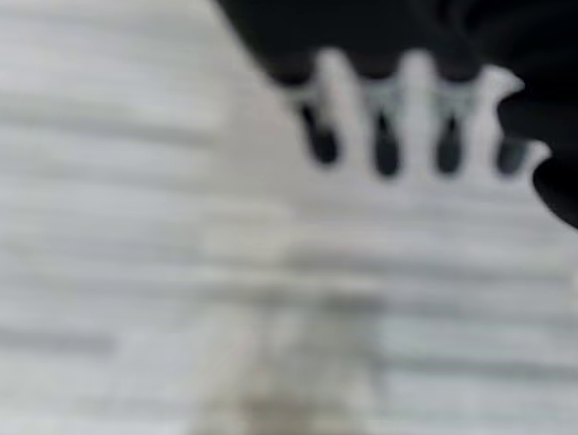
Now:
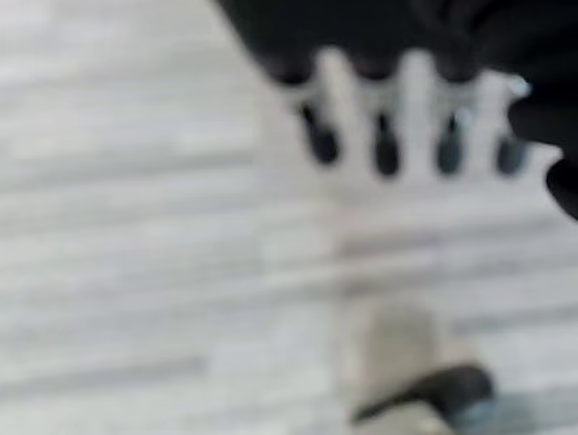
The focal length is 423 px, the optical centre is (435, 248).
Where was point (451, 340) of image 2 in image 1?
[367, 379]
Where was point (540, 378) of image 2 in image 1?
[450, 431]
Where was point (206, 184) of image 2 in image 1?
[160, 159]
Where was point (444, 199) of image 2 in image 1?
[399, 227]
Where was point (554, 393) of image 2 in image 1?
out of view
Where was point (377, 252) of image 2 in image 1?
[319, 267]
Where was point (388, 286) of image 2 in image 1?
[321, 305]
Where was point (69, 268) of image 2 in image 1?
out of view
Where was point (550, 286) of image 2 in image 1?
[482, 339]
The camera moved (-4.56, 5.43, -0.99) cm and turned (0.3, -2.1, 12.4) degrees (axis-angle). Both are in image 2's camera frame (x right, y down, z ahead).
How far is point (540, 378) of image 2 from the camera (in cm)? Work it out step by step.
Match in image 1: (450, 431)
Lens distortion: small
Without the rotation = (450, 431) rotated by (-0.3, 2.1, -12.4) degrees = (505, 425)
Parallax in y = 425 - 378 = 47 px
Pixels from centre = 425 - 248 = 177 px
Depth = (focal length * move down - pixels from centre * move ahead) / parallax = (423 * 5.43 - 177 * (-0.99)) / 47 = (2296.89 - (-175.23)) / 47 = 2472.12 / 47 = 52.6 cm
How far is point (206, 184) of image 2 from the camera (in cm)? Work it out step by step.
Match in image 1: (160, 159)
Lens distortion: small
Without the rotation = (160, 159) rotated by (-0.3, 2.1, -12.4) degrees = (170, 221)
Parallax in y = 221 - 184 = 37 px
Pixels from centre = 221 - 248 = -27 px
Depth = (focal length * move down - pixels from centre * move ahead) / parallax = (423 * 5.43 - (-27) * (-0.99)) / 37 = (2296.89 - 26.73) / 37 = 2270.16 / 37 = 61.4 cm
